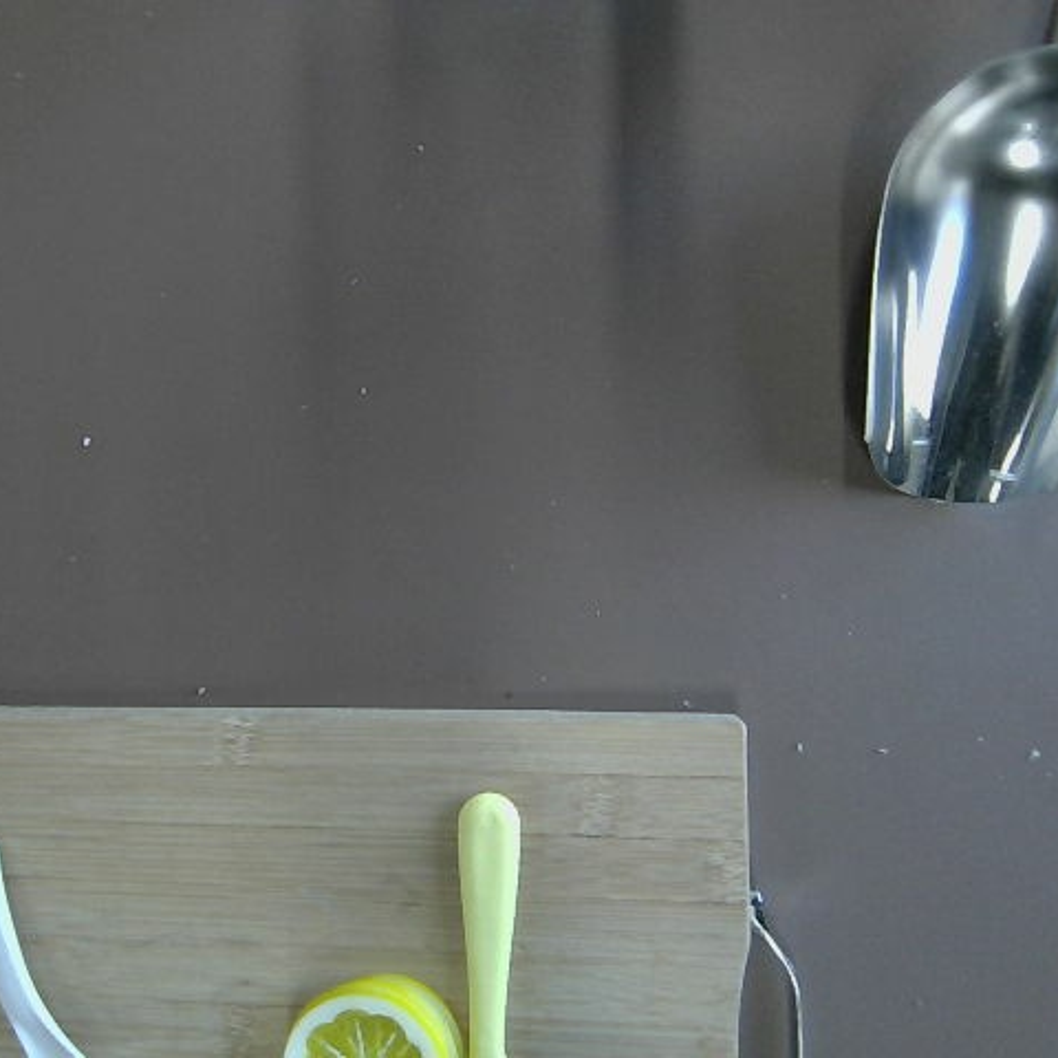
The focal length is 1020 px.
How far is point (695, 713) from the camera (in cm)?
37.9
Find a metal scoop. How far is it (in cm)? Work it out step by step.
Pixel: (992, 270)
Edge pixels: (989, 65), (989, 501)
Apparent size = 501 - 65 = 436 px
Physical size ~ 14.4 cm
Depth = focal length * physical size / apparent size = 1020 * 14.4 / 436 = 33.7 cm
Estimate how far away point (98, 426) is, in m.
0.410
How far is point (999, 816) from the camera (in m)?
0.365
